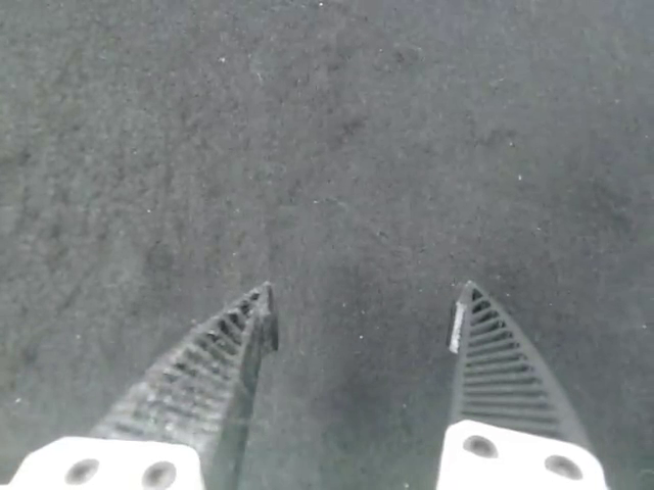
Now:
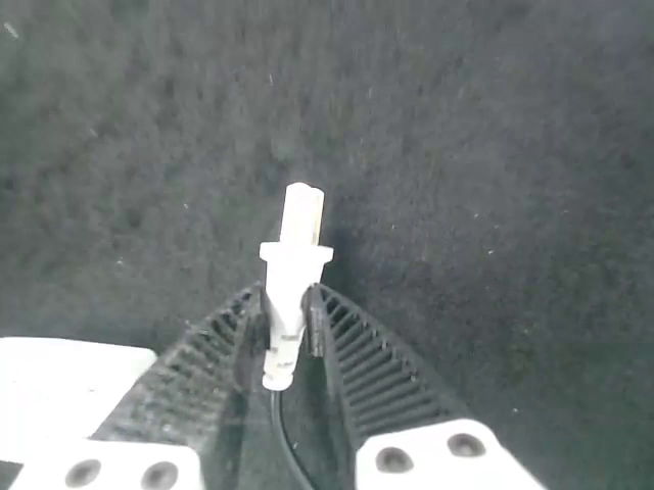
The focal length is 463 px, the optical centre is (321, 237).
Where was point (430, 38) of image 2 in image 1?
[283, 158]
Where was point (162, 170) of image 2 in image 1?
[54, 306]
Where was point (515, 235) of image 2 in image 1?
[379, 315]
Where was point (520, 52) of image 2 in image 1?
[360, 159]
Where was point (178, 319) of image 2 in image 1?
hidden
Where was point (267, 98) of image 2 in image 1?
[146, 228]
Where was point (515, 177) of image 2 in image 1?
[371, 263]
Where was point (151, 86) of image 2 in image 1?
[41, 232]
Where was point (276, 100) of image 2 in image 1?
[154, 228]
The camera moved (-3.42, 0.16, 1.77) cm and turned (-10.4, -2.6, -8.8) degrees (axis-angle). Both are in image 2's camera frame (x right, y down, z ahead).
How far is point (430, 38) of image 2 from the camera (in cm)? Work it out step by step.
Same point in image 1: (283, 158)
Lens distortion: small
Without the rotation = (283, 158) rotated by (10.4, 2.6, 8.8) degrees = (322, 65)
Parallax in x = 322 - 430 = -108 px
Pixels from centre = 322 - 321 = 1 px
Depth = (focal length * move right - pixels from centre * move ahead) / parallax = (463 * (-3.42) - 1 * 1.77) / (-108) = (-1583.46 - 1.77) / (-108) = -1585.23 / (-108) = 14.7 cm
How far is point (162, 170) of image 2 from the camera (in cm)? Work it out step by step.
Same point in image 1: (54, 306)
Lens distortion: small
Without the rotation = (54, 306) rotated by (10.4, 2.6, 8.8) degrees = (81, 182)
Parallax in x = 81 - 162 = -81 px
Pixels from centre = 81 - 321 = -240 px
Depth = (focal length * move right - pixels from centre * move ahead) / parallax = (463 * (-3.42) - (-240) * 1.77) / (-81) = (-1583.46 - (-424.8)) / (-81) = -1158.66 / (-81) = 14.3 cm
